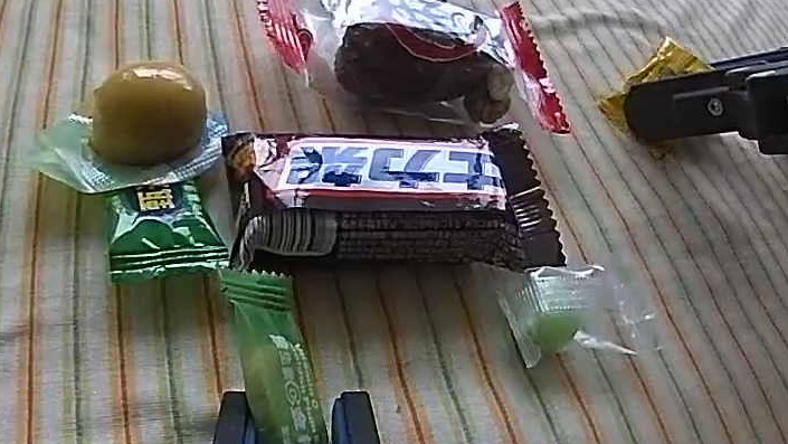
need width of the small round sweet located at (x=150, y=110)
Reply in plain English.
The small round sweet located at (x=150, y=110) is approximately 0.027 m in width.
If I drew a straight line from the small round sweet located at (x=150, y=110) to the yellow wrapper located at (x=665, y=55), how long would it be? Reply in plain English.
Taking depth into account, the small round sweet located at (x=150, y=110) and the yellow wrapper located at (x=665, y=55) are 0.168 m apart.
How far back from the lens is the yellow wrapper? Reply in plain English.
The photo places the yellow wrapper at a depth of 0.202 m.
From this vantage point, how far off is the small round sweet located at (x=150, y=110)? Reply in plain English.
The z-distance from the camera to the small round sweet located at (x=150, y=110) is 0.156 m.
